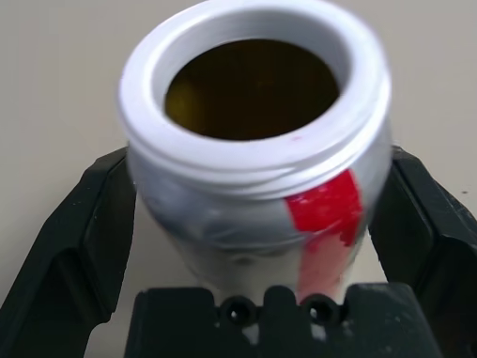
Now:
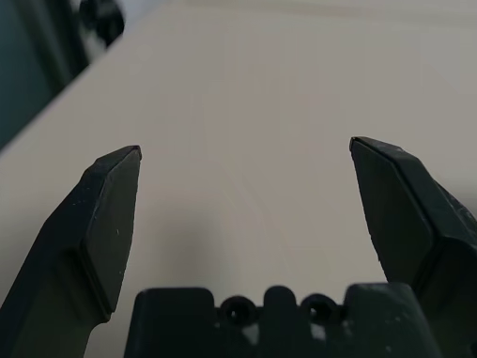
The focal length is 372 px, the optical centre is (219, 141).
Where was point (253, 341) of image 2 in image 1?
on the gripper
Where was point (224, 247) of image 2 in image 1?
out of view
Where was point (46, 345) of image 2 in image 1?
on the gripper
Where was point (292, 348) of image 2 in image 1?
on the gripper
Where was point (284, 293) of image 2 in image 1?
on the gripper
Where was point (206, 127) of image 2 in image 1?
out of view
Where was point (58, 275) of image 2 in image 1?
on the gripper
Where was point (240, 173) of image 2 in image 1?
out of view
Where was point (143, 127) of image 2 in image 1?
out of view
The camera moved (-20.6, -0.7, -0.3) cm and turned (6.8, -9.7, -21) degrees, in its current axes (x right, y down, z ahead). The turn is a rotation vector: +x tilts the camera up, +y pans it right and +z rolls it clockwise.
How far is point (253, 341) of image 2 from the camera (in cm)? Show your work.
In image 1: it moves with the camera, so can't triangulate
Depth by eye ≈ 5.6 cm
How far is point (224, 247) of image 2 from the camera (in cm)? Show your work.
In image 1: out of view, so can't triangulate
Depth by eye ≈ 20.0 cm
